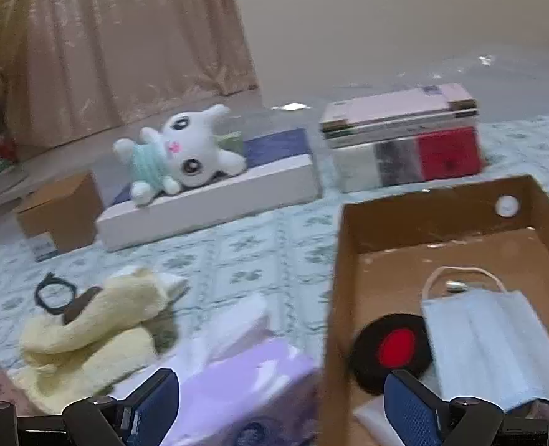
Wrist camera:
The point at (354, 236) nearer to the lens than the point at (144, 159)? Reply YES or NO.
YES
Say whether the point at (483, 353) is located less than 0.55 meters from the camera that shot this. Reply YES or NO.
YES
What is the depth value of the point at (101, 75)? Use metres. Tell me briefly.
2.154 meters.
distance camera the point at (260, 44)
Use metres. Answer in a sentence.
It's 1.447 meters away.
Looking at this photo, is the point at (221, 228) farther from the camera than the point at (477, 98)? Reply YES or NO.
NO
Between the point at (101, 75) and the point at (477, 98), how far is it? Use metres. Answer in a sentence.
I'd say 1.810 meters.
